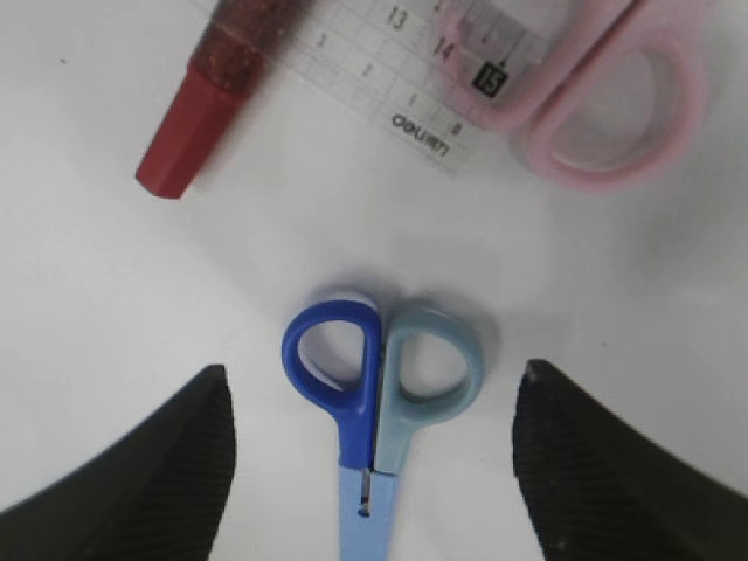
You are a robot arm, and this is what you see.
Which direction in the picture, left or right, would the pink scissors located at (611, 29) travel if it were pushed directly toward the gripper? left
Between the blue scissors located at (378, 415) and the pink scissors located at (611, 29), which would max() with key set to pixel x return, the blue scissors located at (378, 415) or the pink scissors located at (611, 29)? the pink scissors
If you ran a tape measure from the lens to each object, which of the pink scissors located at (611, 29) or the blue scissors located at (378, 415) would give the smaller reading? the pink scissors
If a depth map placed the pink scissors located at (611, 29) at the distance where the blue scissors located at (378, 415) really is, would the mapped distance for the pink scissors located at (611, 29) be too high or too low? too high
